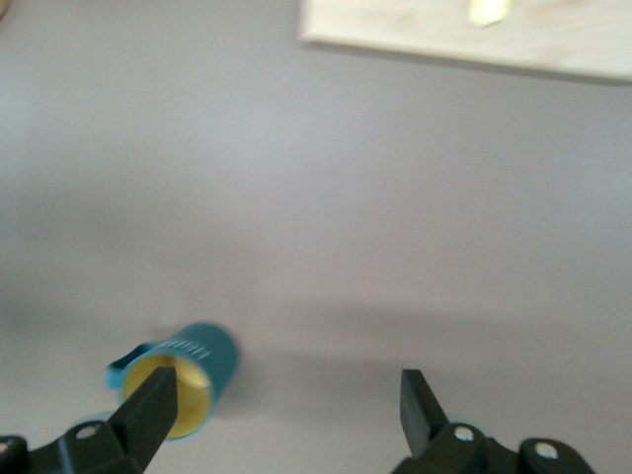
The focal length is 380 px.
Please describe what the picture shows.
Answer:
The picture shows a blue mug with a yellow interior lying on its side on a grey surface, with black gripper fingers at the lower edge and part of a light wooden board at the top.
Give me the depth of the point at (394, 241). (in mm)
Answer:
396
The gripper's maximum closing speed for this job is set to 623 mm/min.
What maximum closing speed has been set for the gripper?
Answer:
The maximum closing speed is set to 623 mm/min.
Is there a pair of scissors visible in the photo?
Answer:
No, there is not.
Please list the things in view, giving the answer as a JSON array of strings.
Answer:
["blue mug with a yellow interior", "light wooden board", "pale yellow object on the board", "black gripper fingers", "grey surface"]
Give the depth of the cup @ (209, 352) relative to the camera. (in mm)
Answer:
351
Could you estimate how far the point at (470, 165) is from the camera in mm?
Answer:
385
